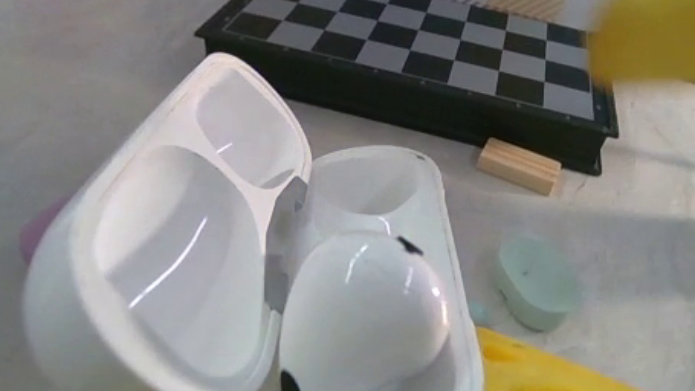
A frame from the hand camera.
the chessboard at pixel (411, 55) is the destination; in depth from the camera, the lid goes farther
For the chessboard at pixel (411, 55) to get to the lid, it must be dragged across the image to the left.
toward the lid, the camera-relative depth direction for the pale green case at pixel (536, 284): closer
